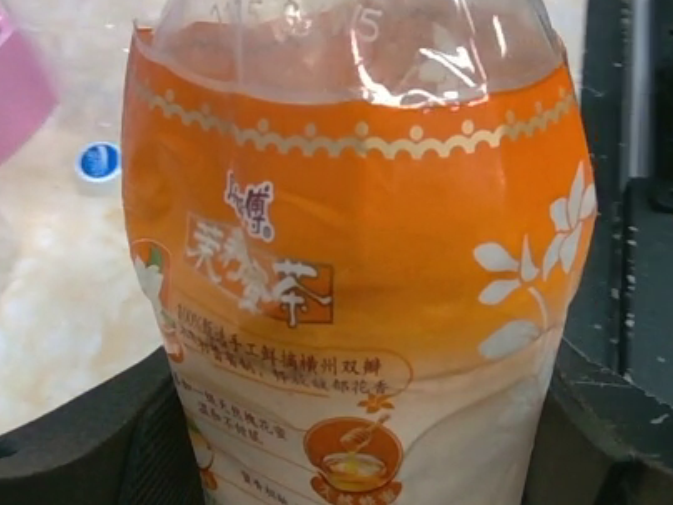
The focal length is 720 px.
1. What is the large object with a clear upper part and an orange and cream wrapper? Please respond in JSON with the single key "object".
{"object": "plastic drink bottle"}
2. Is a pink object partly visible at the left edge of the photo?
Yes, it is.
3. What's the distance from my viewpoint to the orange-tinted bottle at (365, 239) in cm?
7.3 cm
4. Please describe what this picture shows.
A clear plastic bottle with an orange and cream label bearing Chinese text and floral designs is seen up close between dark gripper fingers, with a small blue and white round item and part of a pink object on the pale surface behind it.
5. Now find how far the orange-tinted bottle at (365, 239) is from the point at (192, 230). (in cm)
2.2 cm
6. Say the depth of the point at (602, 420). (in cm)
8.7 cm
